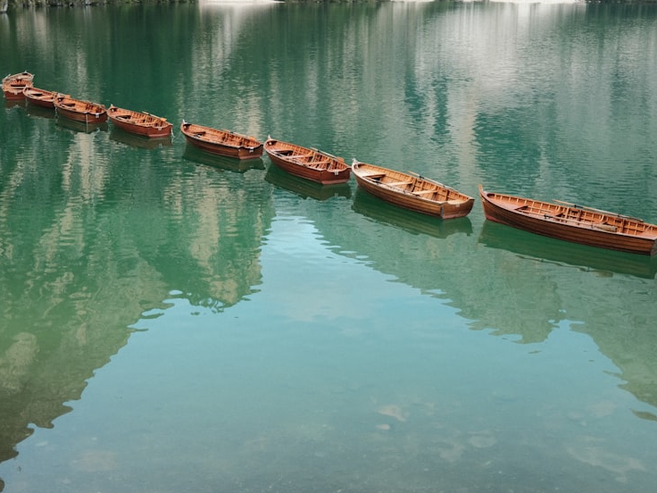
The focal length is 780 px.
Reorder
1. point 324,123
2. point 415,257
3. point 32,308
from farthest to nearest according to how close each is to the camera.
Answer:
point 324,123 > point 415,257 > point 32,308

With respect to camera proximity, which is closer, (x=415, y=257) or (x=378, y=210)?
(x=415, y=257)

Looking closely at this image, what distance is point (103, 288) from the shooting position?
35671 millimetres

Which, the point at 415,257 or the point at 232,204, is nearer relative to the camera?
the point at 415,257

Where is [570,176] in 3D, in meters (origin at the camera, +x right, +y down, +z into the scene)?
(17.13, -4.96, 54.67)

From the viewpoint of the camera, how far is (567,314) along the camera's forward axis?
111ft

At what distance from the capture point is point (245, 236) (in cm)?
4285

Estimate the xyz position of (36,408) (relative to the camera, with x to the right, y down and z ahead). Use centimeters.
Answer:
(-974, 539, 2607)

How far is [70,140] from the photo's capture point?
64483 millimetres

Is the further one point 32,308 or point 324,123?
point 324,123

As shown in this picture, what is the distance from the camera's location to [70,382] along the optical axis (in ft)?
91.3

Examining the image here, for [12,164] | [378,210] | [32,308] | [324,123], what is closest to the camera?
[32,308]

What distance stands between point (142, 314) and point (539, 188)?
2955 cm

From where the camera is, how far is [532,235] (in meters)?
43.3

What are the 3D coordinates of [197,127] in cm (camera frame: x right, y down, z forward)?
(-1064, -970, 6303)

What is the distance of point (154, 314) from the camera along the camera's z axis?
33.3m

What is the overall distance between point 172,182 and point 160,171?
9.89 feet

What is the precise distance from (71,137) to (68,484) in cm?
4823

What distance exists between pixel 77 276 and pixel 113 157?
24.2 meters

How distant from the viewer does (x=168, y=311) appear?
33.7 metres

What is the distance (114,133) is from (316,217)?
92.8 feet

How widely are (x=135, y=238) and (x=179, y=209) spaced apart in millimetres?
5619

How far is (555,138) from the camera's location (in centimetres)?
6596
